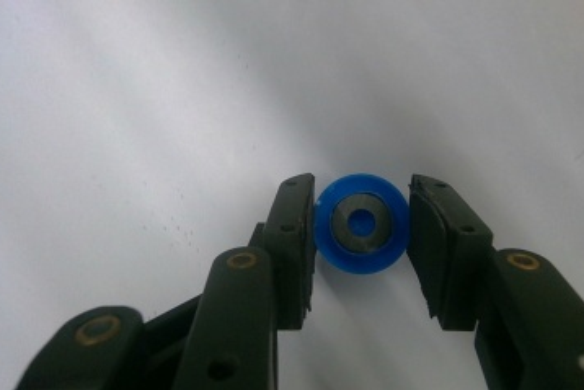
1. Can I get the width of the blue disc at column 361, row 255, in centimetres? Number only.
2.3
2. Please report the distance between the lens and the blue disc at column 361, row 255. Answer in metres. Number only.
0.088
